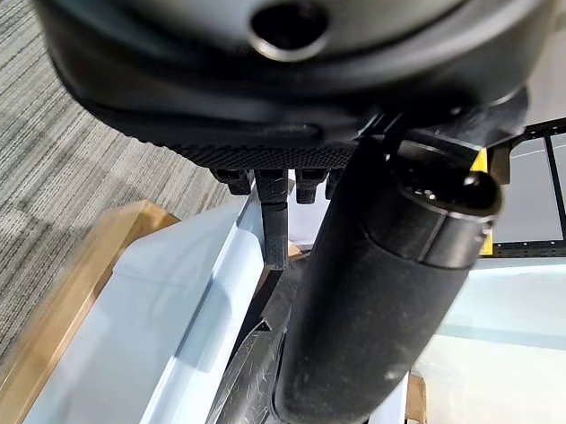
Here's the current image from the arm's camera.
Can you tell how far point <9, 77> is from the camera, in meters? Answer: The camera is 0.444 meters from point <9, 77>.
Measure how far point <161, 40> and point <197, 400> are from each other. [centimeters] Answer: About 17.1 centimeters.
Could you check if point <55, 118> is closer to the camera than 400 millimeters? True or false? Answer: false
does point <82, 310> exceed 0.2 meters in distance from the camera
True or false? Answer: true
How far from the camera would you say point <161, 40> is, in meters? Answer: Approximately 0.048 meters.
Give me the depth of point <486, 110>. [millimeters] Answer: Roughly 55 millimeters from the viewpoint.
